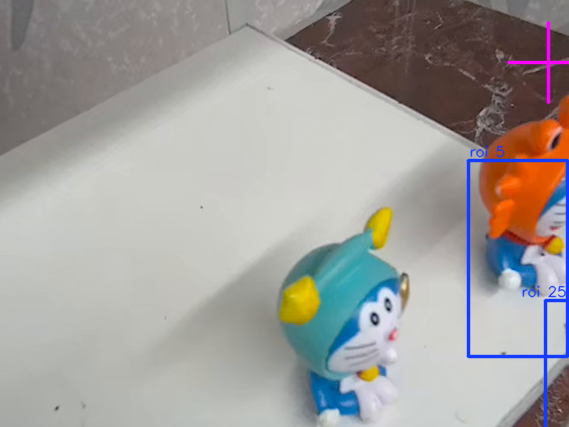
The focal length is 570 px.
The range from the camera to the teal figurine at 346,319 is 121 mm.
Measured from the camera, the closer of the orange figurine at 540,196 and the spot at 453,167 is the orange figurine at 540,196.
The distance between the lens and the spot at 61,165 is 222 mm.
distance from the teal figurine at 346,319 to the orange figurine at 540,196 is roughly 60 mm
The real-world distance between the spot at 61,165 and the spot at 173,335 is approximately 95 mm.
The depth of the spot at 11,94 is 463 mm.
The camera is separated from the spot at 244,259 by 184 mm.
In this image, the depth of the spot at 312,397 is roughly 151 mm.
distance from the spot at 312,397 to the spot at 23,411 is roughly 79 mm
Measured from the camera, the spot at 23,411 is 150 mm away.
